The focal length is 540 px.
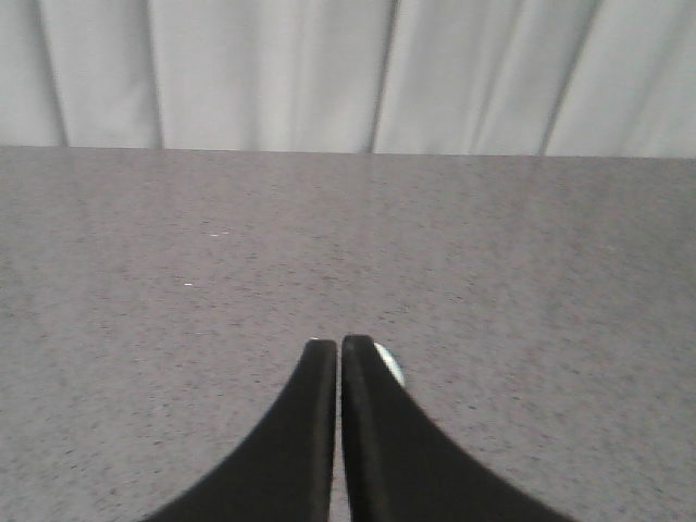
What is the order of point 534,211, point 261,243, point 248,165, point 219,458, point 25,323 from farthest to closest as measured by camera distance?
1. point 248,165
2. point 534,211
3. point 261,243
4. point 25,323
5. point 219,458

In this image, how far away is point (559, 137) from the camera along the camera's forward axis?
2.339 ft

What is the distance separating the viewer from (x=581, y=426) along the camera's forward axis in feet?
1.308

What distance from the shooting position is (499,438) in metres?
0.389

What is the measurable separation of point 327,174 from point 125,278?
273 mm

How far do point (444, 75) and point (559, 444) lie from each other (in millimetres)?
436

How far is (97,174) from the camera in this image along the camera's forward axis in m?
0.648

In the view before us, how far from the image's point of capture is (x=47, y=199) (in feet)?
1.982

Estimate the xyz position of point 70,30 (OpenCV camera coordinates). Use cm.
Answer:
(-29.7, -23.5, 61.6)

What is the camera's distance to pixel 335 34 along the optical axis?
619 mm

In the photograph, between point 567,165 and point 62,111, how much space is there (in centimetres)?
64.3

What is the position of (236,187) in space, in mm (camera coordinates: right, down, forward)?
(-114, -60, 636)

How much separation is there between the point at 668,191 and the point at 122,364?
25.11 inches

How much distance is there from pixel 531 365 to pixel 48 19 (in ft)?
2.019

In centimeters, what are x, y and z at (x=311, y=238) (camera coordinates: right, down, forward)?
(-2.4, 0.0, 56.4)

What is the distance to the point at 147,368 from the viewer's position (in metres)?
0.427

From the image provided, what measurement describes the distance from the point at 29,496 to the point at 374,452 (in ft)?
1.185

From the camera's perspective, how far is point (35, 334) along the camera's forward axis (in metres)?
0.450

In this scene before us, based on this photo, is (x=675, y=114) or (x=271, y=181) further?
(x=675, y=114)

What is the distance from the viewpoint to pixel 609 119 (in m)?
0.688

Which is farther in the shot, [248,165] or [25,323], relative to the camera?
[248,165]

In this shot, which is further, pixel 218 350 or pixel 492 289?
pixel 492 289

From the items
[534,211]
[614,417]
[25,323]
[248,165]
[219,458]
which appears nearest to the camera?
[219,458]
